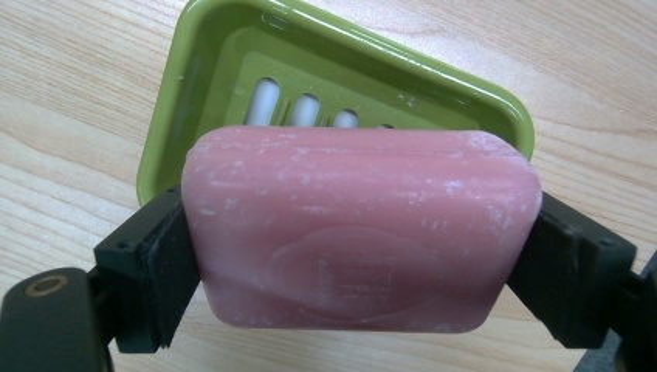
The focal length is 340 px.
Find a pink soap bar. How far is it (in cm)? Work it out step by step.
Location: (361, 225)
Opposite edges: (189, 224), (527, 234)
Size in pixels = sqrt((527 - 189)**2 + (234 - 224)**2) = 338 px
Actual size ~ 7.1 cm
Distance = focal length * actual size / size in pixels = 340 * 7.1 / 338 = 7.1 cm
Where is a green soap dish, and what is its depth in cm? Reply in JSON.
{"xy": [251, 42], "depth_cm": 12.6}
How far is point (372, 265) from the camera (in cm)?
7.2
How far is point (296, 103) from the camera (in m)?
0.14
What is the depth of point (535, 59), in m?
0.14
